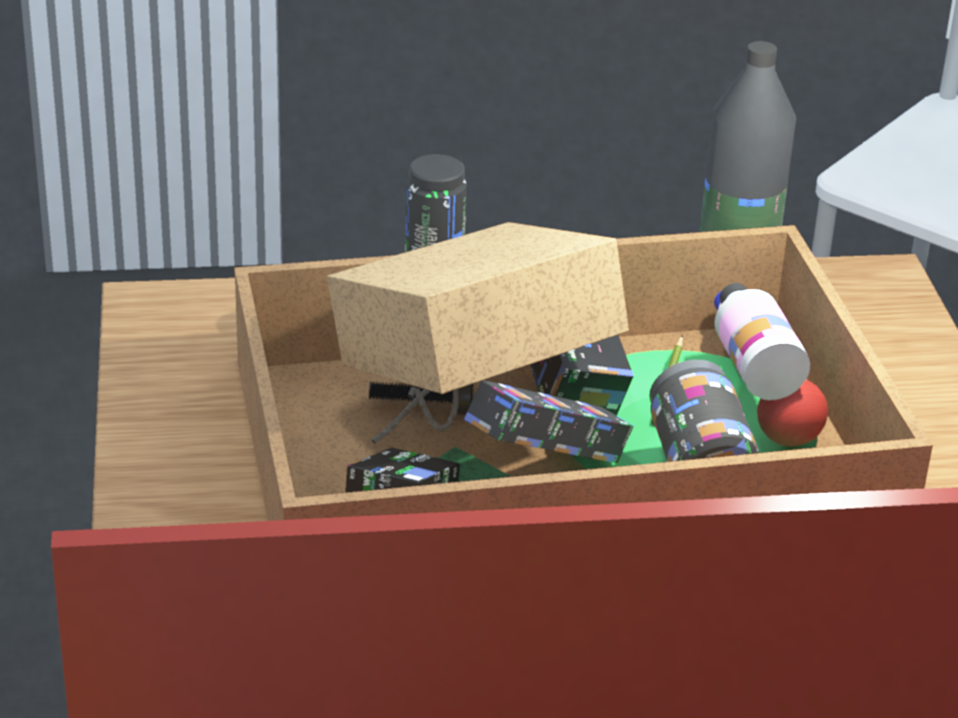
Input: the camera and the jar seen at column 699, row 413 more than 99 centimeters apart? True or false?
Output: True
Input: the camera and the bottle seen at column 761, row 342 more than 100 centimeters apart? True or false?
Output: True
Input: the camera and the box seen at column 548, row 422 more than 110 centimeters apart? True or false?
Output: True
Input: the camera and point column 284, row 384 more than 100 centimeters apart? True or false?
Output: True
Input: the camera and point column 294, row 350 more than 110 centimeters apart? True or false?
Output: True
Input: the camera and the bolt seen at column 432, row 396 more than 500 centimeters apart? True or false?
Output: False
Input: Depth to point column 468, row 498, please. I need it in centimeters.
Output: 188
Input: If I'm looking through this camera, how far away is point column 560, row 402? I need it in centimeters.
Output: 202
